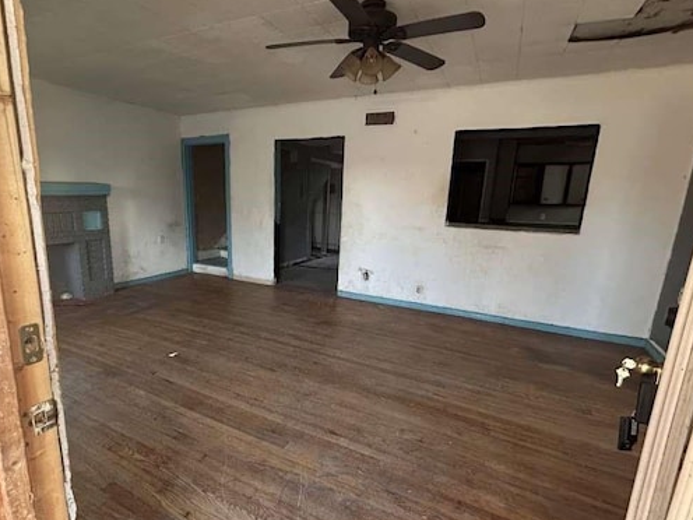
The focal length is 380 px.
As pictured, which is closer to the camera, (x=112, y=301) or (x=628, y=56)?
(x=628, y=56)

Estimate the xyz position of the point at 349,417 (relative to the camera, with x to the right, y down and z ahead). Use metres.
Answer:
(0.01, 0.99, 2.31)

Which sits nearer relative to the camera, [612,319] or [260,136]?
[612,319]

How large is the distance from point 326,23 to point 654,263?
11.6 ft

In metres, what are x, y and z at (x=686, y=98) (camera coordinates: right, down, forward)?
(2.77, -1.31, 3.50)

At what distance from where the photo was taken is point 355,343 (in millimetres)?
3494

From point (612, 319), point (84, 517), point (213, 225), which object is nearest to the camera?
point (84, 517)

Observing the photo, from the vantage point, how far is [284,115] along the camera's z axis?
500 centimetres

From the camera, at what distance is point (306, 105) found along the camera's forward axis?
4846mm

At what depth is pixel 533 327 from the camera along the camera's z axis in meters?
4.17

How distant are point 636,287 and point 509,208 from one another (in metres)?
1.52

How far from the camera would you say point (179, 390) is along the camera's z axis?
7.98ft

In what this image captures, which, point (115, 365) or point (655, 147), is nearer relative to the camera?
point (115, 365)

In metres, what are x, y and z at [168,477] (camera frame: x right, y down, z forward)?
(-0.86, 1.05, 1.67)

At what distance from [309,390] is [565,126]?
3396mm

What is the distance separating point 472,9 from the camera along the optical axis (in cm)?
247

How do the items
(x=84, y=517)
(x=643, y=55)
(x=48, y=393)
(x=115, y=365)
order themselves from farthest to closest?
(x=643, y=55) > (x=115, y=365) > (x=84, y=517) > (x=48, y=393)

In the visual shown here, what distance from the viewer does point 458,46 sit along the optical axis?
9.91 ft

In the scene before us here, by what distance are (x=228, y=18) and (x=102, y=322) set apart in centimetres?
302

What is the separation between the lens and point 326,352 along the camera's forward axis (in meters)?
3.24

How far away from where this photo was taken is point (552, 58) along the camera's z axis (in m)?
3.30

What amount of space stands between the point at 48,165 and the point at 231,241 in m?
2.42

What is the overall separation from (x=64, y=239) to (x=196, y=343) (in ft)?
7.20
